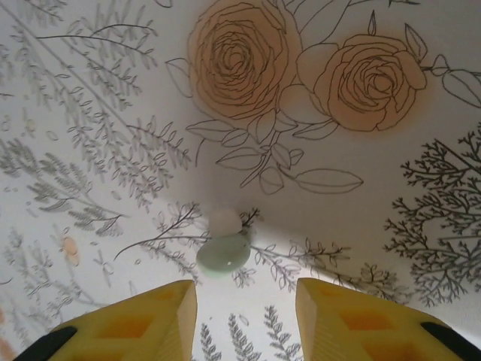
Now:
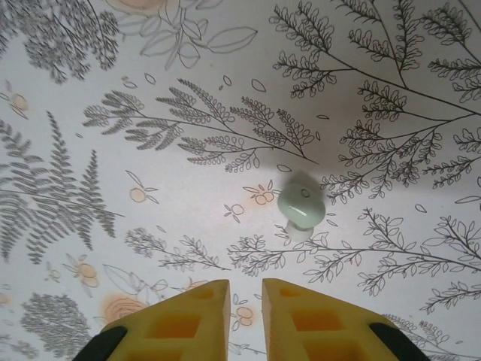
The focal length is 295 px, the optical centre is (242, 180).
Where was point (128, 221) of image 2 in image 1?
out of view
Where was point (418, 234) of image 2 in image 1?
out of view
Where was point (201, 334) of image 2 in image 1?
on the gripper
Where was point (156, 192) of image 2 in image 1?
out of view
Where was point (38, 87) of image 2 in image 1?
out of view
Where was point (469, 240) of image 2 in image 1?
out of view
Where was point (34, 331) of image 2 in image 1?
out of view
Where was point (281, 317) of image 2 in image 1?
on the gripper
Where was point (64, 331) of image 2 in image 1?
out of view
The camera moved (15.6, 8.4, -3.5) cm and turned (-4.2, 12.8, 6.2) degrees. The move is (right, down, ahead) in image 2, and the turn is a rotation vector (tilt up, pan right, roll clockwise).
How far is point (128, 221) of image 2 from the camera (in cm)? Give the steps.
Same point in image 1: out of view, so can't triangulate
Estimated depth: about 15.7 cm
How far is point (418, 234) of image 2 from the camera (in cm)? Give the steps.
Same point in image 1: out of view, so can't triangulate
Estimated depth: about 13.0 cm
